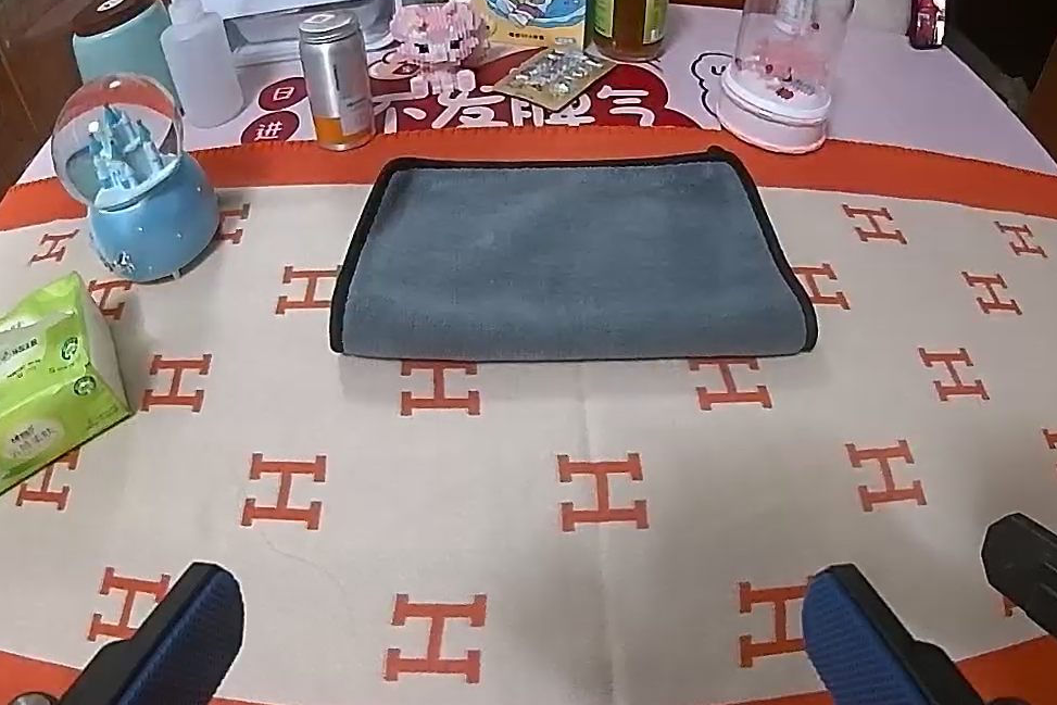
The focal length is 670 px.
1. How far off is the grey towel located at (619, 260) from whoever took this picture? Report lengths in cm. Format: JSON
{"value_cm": 43.2}
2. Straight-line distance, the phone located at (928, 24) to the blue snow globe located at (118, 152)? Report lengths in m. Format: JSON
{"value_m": 0.921}
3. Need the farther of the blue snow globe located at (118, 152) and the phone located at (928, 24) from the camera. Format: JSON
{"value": "phone"}
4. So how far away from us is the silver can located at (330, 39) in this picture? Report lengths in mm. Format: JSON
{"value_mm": 449}
